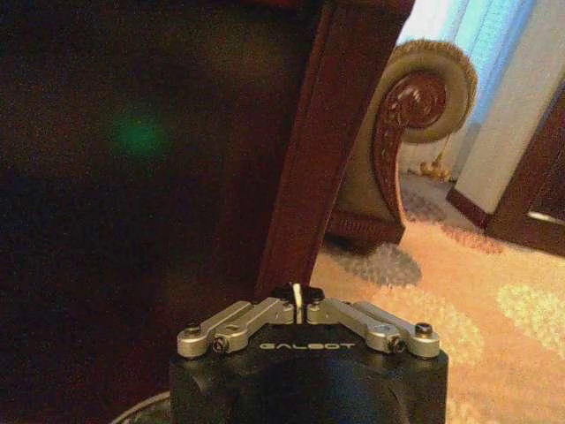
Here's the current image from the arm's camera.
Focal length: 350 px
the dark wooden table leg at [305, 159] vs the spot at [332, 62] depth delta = 0.072 m
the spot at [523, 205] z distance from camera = 1.742 m
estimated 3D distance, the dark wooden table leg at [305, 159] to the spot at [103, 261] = 0.269 m
